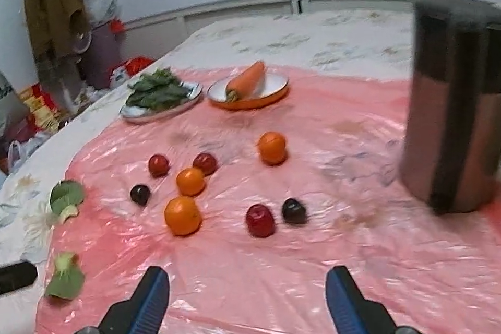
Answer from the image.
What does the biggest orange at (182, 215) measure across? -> 1.6 in
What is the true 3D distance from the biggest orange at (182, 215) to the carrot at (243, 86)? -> 13.7 in
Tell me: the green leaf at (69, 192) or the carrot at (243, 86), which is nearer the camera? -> the green leaf
